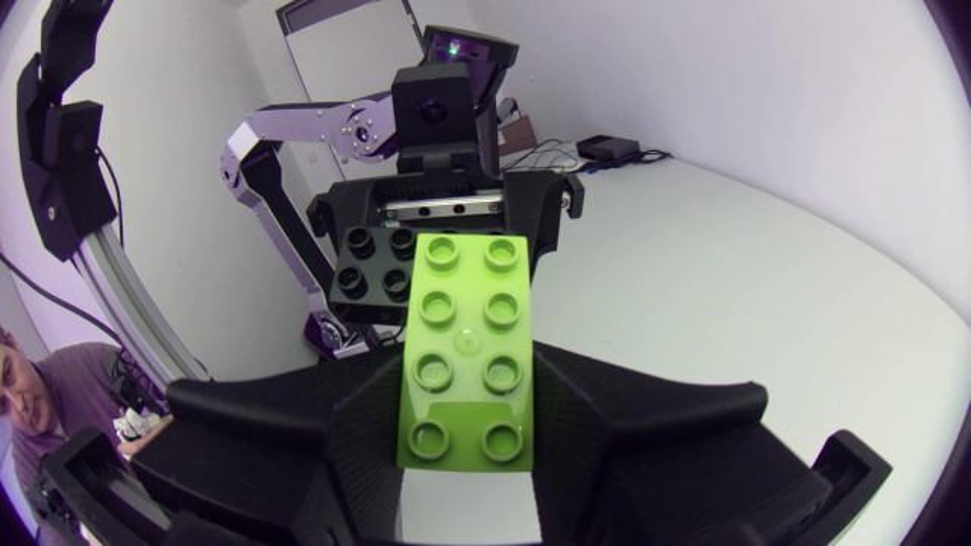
Q1. Exceeds 1 centimetre in width: the green block? Answer in JSON.
A1. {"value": true}

